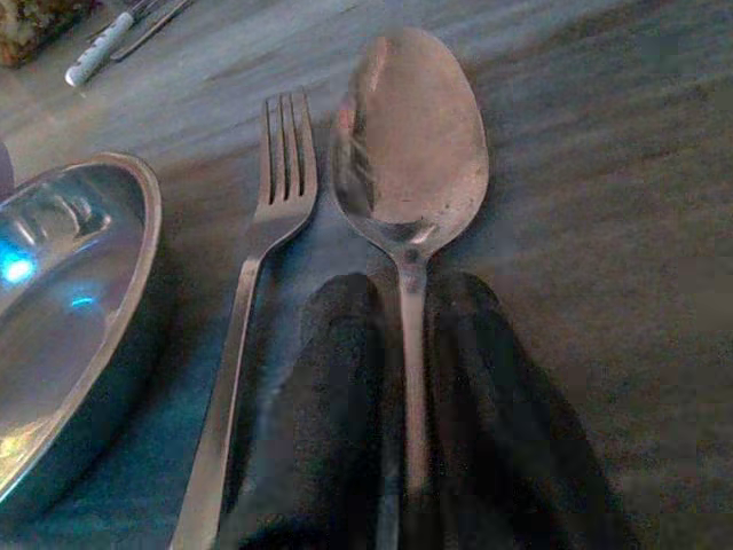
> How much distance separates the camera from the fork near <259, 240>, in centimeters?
13.1 cm.
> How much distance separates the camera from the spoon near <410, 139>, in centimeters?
12.4 cm.
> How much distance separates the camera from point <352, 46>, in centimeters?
18.1 cm.
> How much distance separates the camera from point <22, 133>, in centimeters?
30.8 cm.
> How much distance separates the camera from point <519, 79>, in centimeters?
12.9 cm.
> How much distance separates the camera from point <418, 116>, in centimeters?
12.5 cm.
